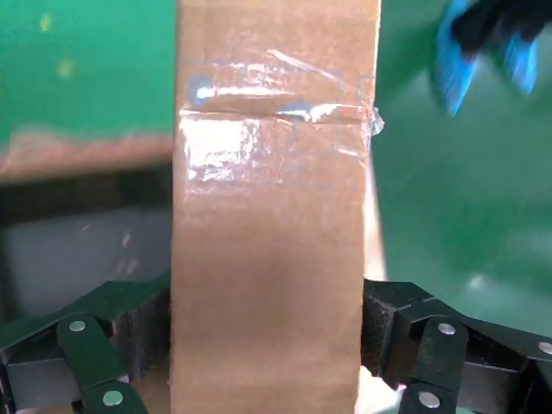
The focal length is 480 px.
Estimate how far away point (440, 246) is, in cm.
68.7
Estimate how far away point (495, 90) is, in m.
0.669
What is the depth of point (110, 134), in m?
0.535
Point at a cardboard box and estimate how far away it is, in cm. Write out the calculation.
Pixel: (277, 36)
Opposite edges: (175, 221), (363, 226)
Apparent span = √((363 − 175)² + (226 − 221)²) = 188 px
Real span ≈ 4.9 cm
Distance = focal length × real span ÷ apparent span = 480 × 4.9 ÷ 188 = 12.5 cm
